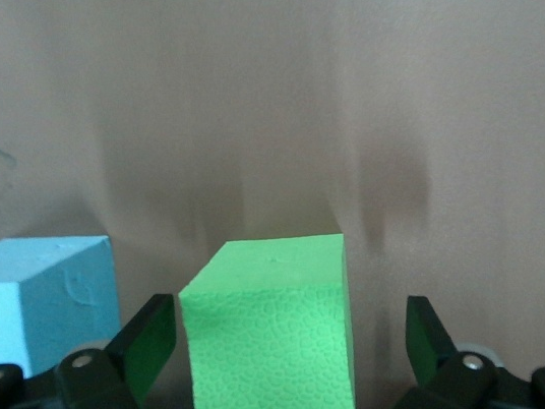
Prompt: If you had to move the light blue block at x=51, y=286 by hand to line it up with the gripper, which sideways direction in the image would you move it?
Response: right

Prompt: Relative position in the image: is the green block at x=265, y=307 right or left of the light blue block at x=51, y=286?
Response: right

